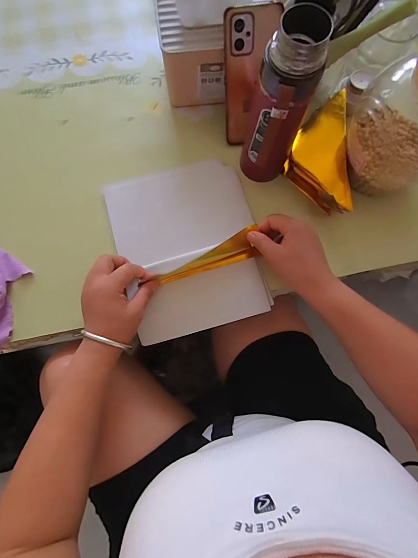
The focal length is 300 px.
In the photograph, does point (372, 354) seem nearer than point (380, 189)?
Yes

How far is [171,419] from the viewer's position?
0.451 metres

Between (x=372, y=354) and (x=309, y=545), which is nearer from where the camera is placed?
(x=309, y=545)

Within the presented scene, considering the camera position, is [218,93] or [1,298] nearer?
[1,298]

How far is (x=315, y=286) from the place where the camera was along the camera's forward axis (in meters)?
0.356

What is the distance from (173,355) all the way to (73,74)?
1.954 ft

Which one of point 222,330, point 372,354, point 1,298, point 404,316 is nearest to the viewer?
point 372,354

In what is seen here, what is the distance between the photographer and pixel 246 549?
210mm

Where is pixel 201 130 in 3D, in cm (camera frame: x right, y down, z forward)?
(-1.3, -24.4, 48.6)

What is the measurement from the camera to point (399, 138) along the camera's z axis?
0.420m

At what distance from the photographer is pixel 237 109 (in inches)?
17.41

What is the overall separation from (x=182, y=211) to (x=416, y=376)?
357mm

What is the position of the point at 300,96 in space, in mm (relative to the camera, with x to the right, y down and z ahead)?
(94, -188, 306)

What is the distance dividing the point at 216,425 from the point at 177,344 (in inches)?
12.18

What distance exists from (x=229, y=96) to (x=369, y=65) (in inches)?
8.64

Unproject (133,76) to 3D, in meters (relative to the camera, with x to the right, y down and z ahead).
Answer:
(-0.128, -0.345, 0.503)

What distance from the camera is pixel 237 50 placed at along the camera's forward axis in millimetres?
389

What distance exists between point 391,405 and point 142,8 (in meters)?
0.727

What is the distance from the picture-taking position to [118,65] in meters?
0.507

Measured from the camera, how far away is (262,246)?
387 millimetres

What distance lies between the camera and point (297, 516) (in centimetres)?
22.4

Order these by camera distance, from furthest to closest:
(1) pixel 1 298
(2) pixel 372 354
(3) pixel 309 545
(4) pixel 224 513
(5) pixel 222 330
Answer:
(5) pixel 222 330, (1) pixel 1 298, (2) pixel 372 354, (4) pixel 224 513, (3) pixel 309 545

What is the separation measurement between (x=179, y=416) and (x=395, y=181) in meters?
0.473
